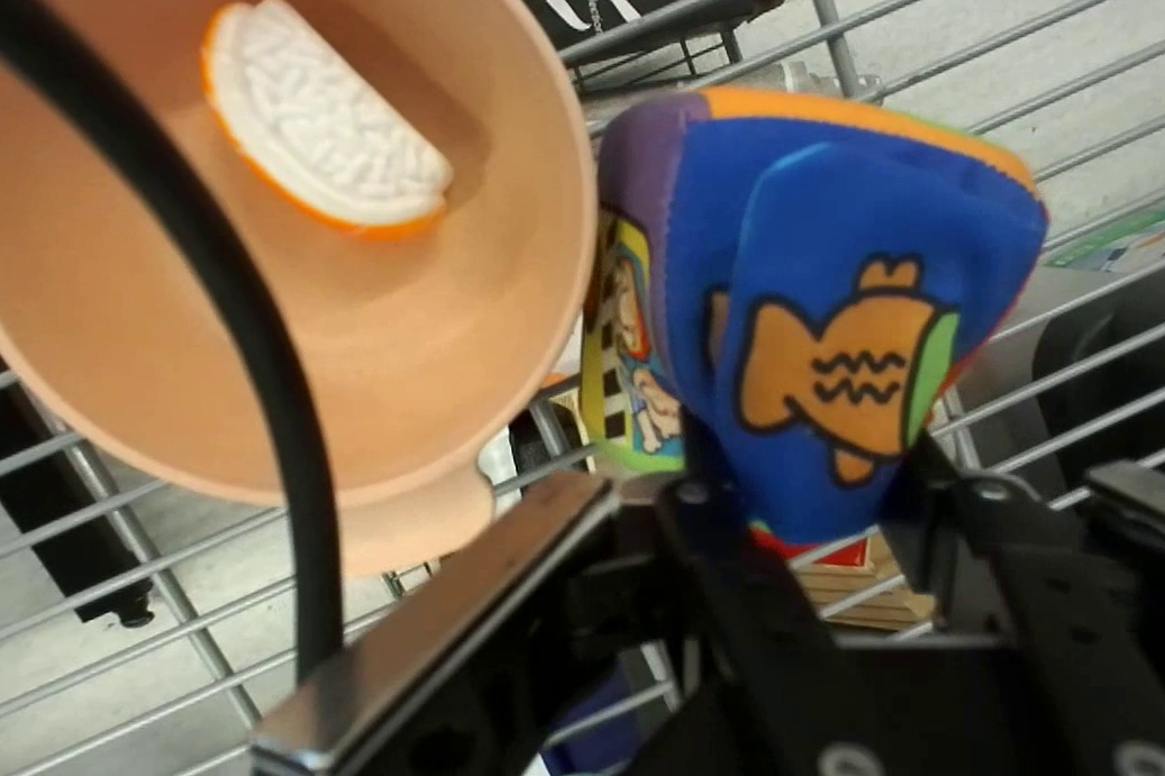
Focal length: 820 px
Q1. How much is the width of the orange slice in inches? Tell me briefly.
A1. Approximately 1.2 inches.

Q2. How far is the cube near column 883, row 294 located from the bowl near column 422, row 338 in inches? Tell me briefly.
A2. My estimate is 5.0 inches.

Q3. The bowl vs the orange slice, which is nearer the lens? Tell me briefly.
A3. Pretty sure it's the orange slice.

